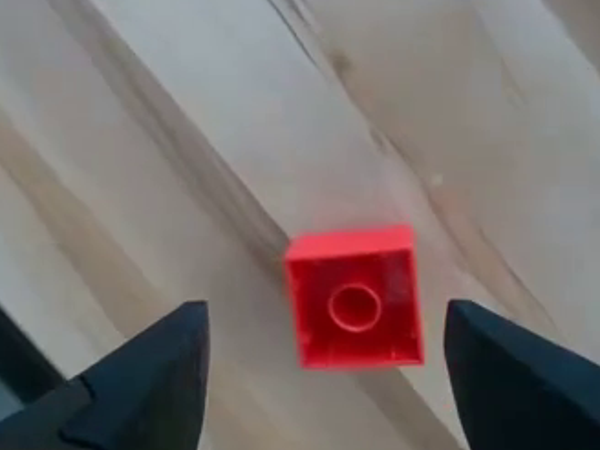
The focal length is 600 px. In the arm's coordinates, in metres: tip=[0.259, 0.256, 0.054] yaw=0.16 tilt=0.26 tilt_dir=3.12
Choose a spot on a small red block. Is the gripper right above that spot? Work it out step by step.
Small red block: pixel (350, 267)
Going straight down, the gripper lands at: (363, 251)
Error right in the picture ≈ -0.004 m
Error up in the picture ≈ -0.004 m
Picture right, in the arm's axes = (cos(yaw), sin(yaw)) = (cos(0.16), sin(0.16)) = (0.987, 0.159)
Picture up, in the arm's axes = (-sin(yaw), cos(yaw)) = (-0.159, 0.987)
Move = error right × picture right + error up × picture up = -0.004 × (0.987, 0.159) + (-0.004) × (-0.159, 0.987) = (-0.003, -0.005) m
New position = tip + move = (0.259, 0.256) + (-0.003, -0.005) = (0.256, 0.251) m
Distance to move = √((-0.003)² + (-0.005)²) = 0.006 m
Lined up (within 0.02 m)? 0.006 < 0.02, so yes
